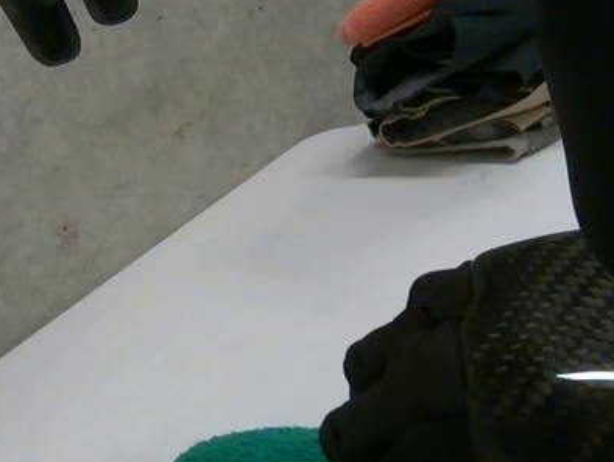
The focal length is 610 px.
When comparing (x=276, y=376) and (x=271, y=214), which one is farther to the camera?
(x=271, y=214)

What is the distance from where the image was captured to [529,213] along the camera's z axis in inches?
18.61

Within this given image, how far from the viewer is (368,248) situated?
518 mm

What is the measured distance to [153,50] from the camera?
29.94 inches

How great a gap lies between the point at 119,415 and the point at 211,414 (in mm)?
81

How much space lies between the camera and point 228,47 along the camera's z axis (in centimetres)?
85.6

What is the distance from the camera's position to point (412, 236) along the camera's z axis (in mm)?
508

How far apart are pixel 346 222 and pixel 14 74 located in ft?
1.252

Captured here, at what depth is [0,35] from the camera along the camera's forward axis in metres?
0.617

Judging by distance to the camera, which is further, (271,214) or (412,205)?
(271,214)

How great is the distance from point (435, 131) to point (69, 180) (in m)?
0.401

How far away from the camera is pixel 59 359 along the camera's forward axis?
0.557 metres

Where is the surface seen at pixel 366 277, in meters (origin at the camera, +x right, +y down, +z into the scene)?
(0.046, 0.035, 0.476)

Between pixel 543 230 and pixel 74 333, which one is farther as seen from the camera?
pixel 74 333

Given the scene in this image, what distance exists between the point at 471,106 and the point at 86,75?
0.430 metres

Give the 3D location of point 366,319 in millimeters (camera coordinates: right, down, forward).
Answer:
(41, 60, 424)

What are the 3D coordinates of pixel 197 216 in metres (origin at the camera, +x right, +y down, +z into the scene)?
(-0.146, -0.020, 0.809)

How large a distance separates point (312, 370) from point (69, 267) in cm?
39.0

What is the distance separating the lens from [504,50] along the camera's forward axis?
52.3 cm

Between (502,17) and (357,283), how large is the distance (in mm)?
253

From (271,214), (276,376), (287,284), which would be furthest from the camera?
(271,214)

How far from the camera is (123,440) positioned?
40.1cm

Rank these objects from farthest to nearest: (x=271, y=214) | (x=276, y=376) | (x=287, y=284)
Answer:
(x=271, y=214), (x=287, y=284), (x=276, y=376)
